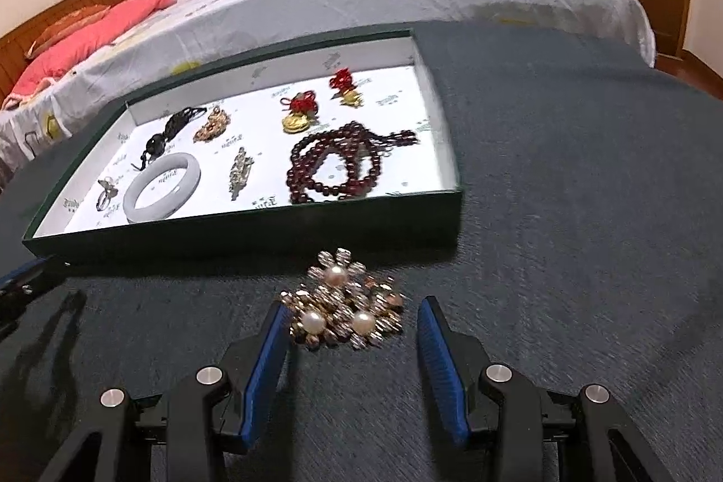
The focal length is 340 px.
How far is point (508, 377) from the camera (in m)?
0.073
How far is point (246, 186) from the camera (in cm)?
21.1
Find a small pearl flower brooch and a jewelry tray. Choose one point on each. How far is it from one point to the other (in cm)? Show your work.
Small pearl flower brooch: pixel (350, 309), depth ≈ 13.1 cm
Jewelry tray: pixel (412, 206), depth ≈ 13.4 cm
Offset in the image plane ≈ 4.7 cm
Depth offset = 13.4 − 13.1 = 0.3 cm
Distance = √(offset in the image plane² + depth offset²) = √(4.7² + 0.3²) = 4.7 cm
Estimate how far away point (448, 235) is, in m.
0.148
